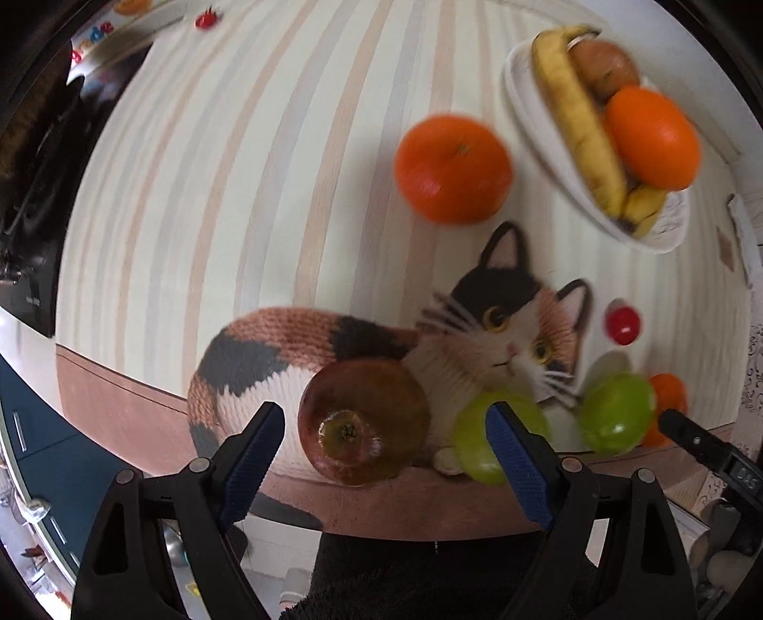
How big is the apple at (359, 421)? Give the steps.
Actual size ≈ 6.1 cm
Edges: (298, 432), (429, 410)
Size in the image = √((429 − 298)² + (432 − 410)²) = 133 px
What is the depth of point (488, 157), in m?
0.118
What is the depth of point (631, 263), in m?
0.170
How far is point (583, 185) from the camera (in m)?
0.152
